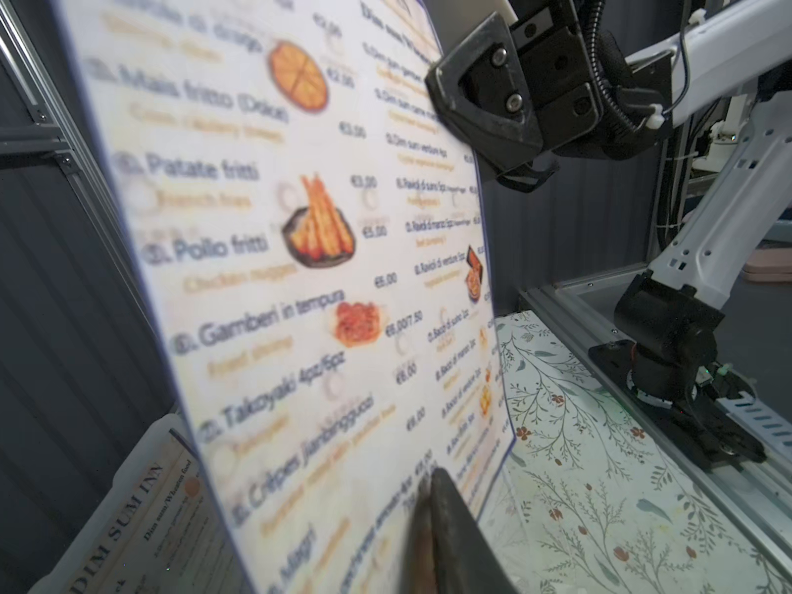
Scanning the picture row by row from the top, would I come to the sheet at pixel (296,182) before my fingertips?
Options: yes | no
yes
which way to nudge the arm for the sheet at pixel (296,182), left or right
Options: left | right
left
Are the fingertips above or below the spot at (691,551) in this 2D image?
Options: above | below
above
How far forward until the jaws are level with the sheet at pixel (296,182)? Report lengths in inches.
0.4 inches.
